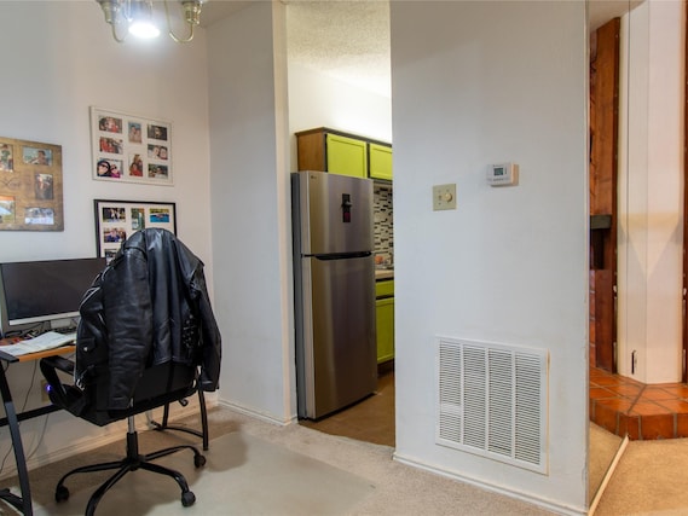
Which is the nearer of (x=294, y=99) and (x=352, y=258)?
(x=352, y=258)

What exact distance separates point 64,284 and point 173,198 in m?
0.93

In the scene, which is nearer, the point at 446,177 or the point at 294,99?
the point at 446,177

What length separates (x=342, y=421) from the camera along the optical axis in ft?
10.1

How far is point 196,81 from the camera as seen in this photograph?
3.32 m

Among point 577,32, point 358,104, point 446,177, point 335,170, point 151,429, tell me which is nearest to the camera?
point 577,32

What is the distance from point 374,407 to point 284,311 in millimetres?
972

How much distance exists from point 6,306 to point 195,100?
1781 mm

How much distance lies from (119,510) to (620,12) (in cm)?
335

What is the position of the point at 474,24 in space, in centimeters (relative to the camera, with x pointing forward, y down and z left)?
(214, -106, -59)

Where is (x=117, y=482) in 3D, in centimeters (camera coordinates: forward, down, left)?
(237, 113, 113)

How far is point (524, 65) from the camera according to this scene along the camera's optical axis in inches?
78.9

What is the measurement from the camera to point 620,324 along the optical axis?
2.39 metres

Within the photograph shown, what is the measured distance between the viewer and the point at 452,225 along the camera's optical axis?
225 cm

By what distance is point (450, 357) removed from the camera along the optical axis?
7.44 feet

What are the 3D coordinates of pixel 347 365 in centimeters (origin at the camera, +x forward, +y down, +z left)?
(331, 76, -3)

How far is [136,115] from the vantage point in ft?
9.77

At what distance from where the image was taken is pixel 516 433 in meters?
2.07

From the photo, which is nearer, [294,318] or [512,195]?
[512,195]

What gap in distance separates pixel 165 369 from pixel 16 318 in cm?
89

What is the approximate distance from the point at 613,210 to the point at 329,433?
6.63 feet

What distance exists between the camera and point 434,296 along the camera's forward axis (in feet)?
7.64

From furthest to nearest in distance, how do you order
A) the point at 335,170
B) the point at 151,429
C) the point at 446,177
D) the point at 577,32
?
the point at 335,170 > the point at 151,429 > the point at 446,177 > the point at 577,32
